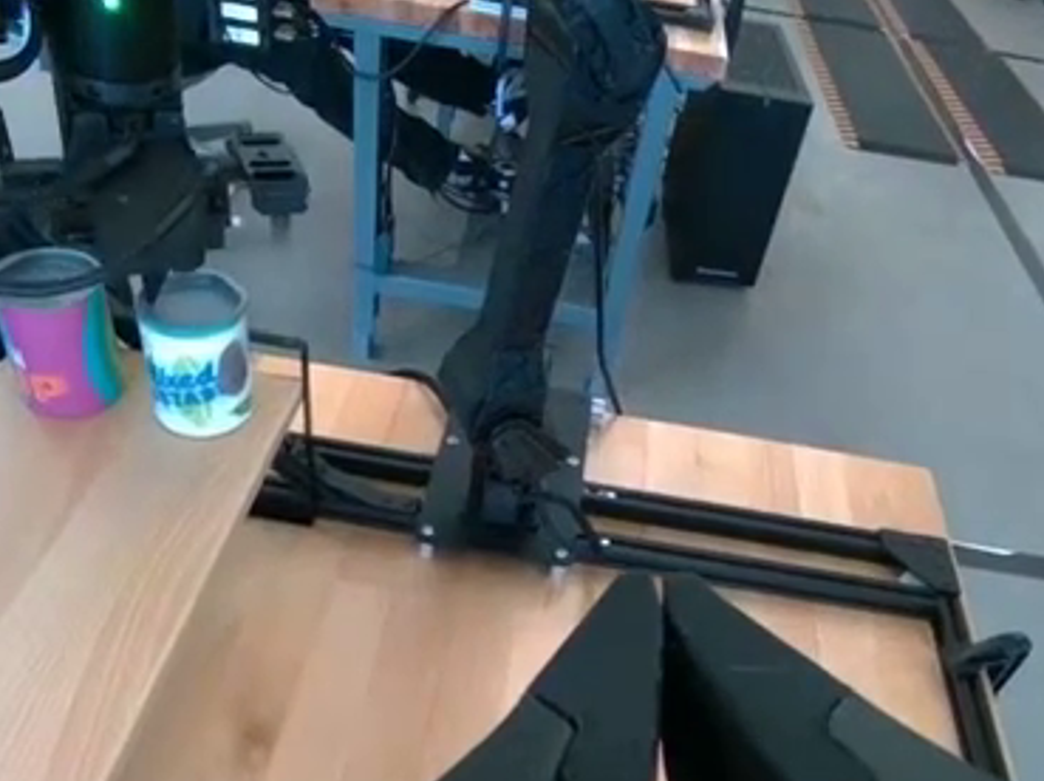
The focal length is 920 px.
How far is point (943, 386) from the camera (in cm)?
253.1
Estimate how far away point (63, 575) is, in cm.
49.6
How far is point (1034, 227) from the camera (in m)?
3.335
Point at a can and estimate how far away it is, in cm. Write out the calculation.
Location: (196, 318)
Opposite edges: (145, 358), (246, 351)
Size in the image = √((246 - 145)² + (358 - 351)²) = 101 px
Physical size ≈ 5.9 cm
Depth = focal length × physical size / size in the image = 920 × 5.9 / 101 = 53.7 cm
